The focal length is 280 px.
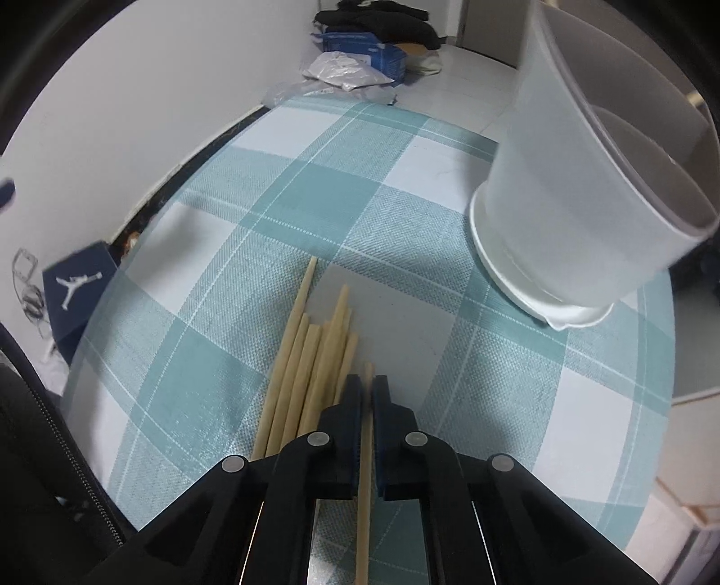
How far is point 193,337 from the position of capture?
0.13m

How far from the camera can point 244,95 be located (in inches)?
27.11

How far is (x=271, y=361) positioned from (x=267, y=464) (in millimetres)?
65

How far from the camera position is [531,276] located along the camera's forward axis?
0.12 m

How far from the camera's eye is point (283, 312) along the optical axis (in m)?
0.14

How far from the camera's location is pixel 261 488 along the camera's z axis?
0.204 feet

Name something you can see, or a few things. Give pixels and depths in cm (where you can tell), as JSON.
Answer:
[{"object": "single chopstick", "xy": [366, 455]}, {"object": "checked tablecloth", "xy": [288, 189], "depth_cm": 16.9}, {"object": "white divided utensil holder", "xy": [581, 180], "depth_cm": 6.2}]

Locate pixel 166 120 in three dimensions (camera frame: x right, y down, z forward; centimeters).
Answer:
(-62.2, -59.5, 52.3)

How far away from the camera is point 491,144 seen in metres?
0.20

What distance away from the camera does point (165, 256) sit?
15.0 centimetres

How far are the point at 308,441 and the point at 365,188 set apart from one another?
0.15m

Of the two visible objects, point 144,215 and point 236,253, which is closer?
point 236,253

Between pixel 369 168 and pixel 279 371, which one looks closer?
pixel 279 371

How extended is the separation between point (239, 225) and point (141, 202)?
860mm

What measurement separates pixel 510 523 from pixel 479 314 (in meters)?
0.11

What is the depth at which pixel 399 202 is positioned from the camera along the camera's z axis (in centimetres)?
16.5

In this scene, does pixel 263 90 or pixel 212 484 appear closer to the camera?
pixel 212 484

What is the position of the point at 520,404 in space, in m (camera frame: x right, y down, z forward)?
(0.078, 0.047, 0.121)
